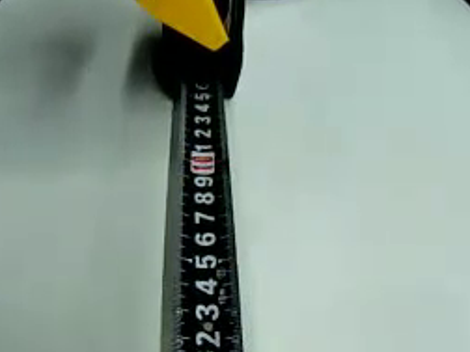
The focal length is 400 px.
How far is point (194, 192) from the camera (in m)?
0.159
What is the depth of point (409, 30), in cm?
30.8
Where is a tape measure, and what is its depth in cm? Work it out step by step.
Location: (200, 241)
Edge pixels: (168, 247), (233, 242)
Size in the image = √((233 − 168)² + (247 − 242)²) = 65 px
True size ≈ 2.4 cm
Depth = focal length × true size ÷ size in the image = 400 × 2.4 ÷ 65 = 14.8 cm
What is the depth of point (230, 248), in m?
0.144
